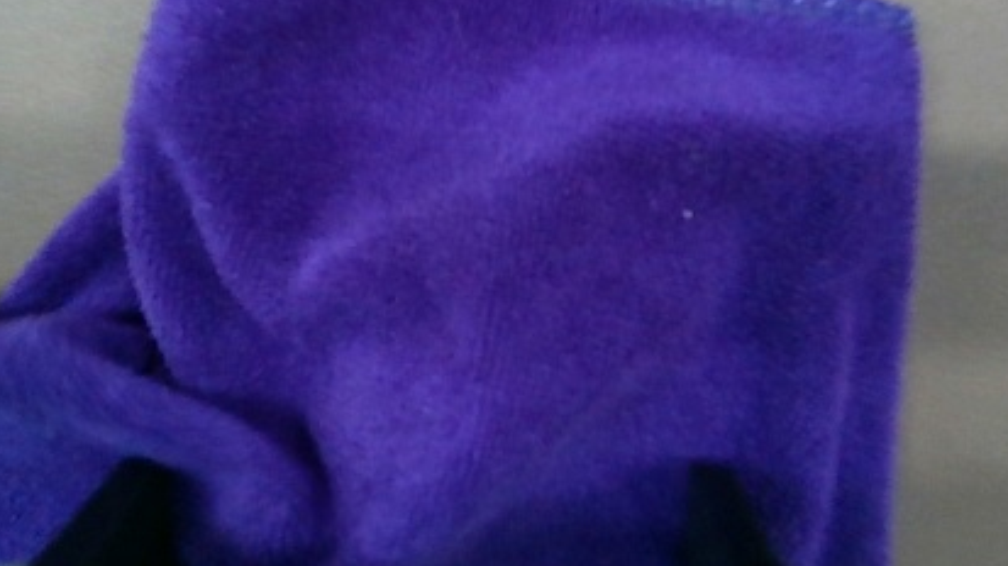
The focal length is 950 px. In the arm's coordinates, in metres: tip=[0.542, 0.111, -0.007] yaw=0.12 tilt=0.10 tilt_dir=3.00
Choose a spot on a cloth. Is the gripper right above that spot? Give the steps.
Cloth: at (484, 228)
Spot straight below the gripper: (436, 489)
Gap right in the image ≈ 0.012 m
Gap up in the image ≈ 0.051 m
Image right, in the arm's axes = (cos(yaw), sin(yaw)) = (cos(0.12), sin(0.12)) = (0.993, 0.120)
Image up, in the arm's axes = (-sin(yaw), cos(yaw)) = (-0.120, 0.993)
Move = gap right × image right + gap up × image up = 0.012 × (0.993, 0.120) + 0.051 × (-0.120, 0.993) = (0.006, 0.052) m
Goal = tip + move = (0.542, 0.111) + (0.006, 0.052) = (0.548, 0.163) m
Length of the move = √(0.006² + 0.052²) = 0.052 m
Lined up (within 0.02 m)? 0.052 ≥ 0.02, so no
